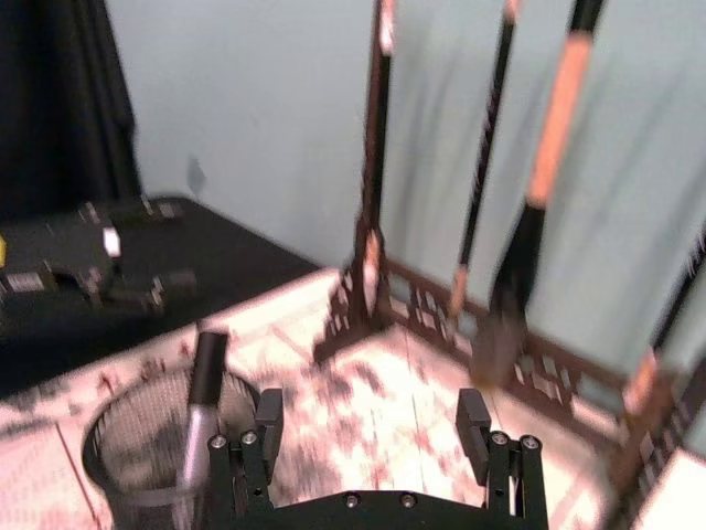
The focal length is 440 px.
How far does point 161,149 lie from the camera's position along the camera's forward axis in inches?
32.02

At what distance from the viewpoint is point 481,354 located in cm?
28.5

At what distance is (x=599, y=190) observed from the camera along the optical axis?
331 mm

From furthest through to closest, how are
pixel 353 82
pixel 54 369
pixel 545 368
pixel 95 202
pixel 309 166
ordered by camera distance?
pixel 95 202 > pixel 309 166 > pixel 353 82 > pixel 54 369 > pixel 545 368

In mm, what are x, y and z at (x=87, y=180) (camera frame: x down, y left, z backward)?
(-168, 524, -858)

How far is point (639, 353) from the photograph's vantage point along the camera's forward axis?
34.5 centimetres

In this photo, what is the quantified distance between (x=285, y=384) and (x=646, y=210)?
31.6 cm

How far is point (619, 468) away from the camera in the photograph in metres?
0.258

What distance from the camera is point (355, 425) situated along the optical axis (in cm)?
34.3

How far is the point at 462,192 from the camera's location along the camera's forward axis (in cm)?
41.5

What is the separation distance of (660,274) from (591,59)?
165 mm

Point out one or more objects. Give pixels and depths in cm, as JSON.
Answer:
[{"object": "marker", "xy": [199, 410], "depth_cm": 23.7}]

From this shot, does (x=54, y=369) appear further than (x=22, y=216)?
No

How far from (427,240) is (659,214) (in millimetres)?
206

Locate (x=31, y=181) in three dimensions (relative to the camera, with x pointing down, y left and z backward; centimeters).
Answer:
(-16.0, 61.3, -82.7)

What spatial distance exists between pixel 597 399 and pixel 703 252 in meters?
0.224

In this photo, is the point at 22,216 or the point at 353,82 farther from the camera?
the point at 22,216

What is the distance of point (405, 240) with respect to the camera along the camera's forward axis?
1.580ft
